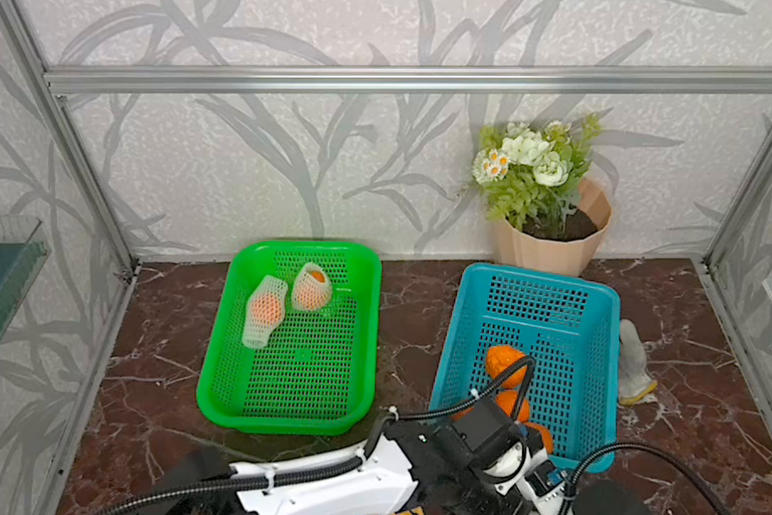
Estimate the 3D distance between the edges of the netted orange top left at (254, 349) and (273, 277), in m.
0.132
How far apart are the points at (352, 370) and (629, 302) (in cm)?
54.6
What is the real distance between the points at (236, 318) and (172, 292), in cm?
20.1
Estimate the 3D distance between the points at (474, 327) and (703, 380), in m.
0.397
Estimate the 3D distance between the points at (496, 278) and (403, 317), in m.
0.189
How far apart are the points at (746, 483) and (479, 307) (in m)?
0.497
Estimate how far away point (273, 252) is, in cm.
111.8
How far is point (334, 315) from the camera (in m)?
1.132
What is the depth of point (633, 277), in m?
1.206
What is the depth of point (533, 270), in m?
1.057
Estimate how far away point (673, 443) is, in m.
0.980
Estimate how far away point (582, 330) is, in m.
1.089
